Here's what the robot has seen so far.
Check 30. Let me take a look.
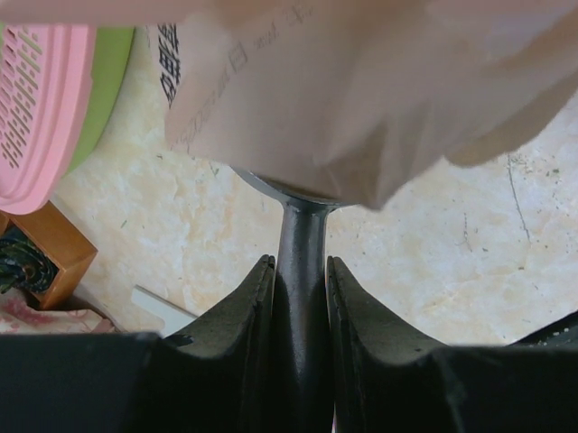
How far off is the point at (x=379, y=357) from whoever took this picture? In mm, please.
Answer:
60
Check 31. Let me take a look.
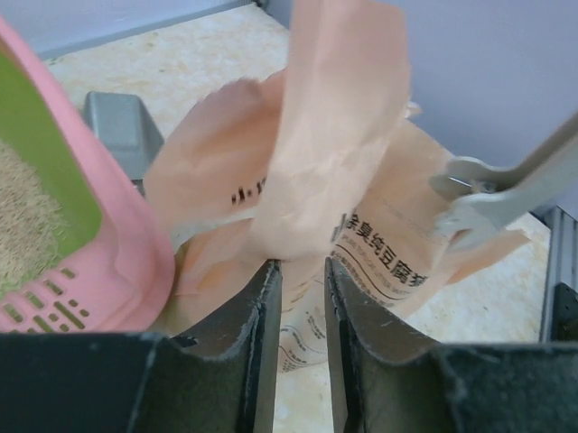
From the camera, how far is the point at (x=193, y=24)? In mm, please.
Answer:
639
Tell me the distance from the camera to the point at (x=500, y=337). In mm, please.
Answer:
484
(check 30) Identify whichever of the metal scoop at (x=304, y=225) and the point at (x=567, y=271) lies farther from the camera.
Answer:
point at (x=567, y=271)
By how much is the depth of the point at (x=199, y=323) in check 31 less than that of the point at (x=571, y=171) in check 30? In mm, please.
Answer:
153
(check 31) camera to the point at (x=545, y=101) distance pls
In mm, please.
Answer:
652
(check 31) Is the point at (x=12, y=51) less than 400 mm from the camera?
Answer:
Yes
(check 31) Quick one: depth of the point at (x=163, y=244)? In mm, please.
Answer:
293
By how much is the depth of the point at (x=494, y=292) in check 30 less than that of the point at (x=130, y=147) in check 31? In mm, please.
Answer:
134
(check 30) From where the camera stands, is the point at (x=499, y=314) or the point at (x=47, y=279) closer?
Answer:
point at (x=499, y=314)
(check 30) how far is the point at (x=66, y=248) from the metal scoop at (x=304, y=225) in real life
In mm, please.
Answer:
432
